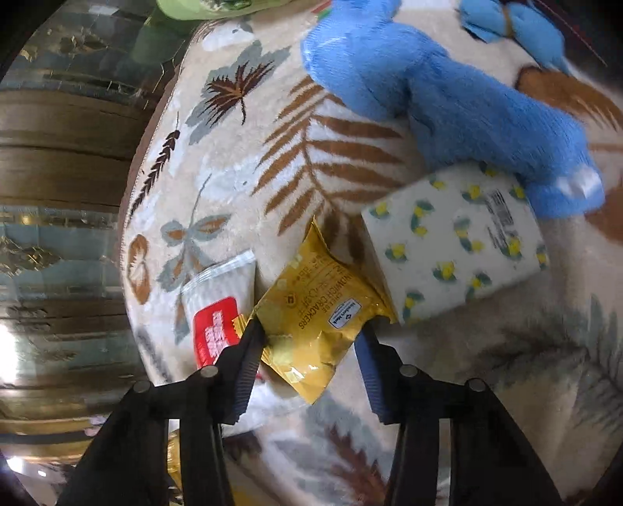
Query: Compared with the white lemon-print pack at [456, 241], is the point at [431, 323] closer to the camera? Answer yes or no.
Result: no
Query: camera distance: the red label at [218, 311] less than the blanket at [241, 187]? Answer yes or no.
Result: yes
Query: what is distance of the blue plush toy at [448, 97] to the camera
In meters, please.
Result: 0.070 m
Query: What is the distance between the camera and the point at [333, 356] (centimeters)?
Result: 10.6 cm
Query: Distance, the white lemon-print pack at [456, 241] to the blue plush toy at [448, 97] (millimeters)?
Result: 62 mm
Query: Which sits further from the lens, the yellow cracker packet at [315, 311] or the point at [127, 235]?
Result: the point at [127, 235]
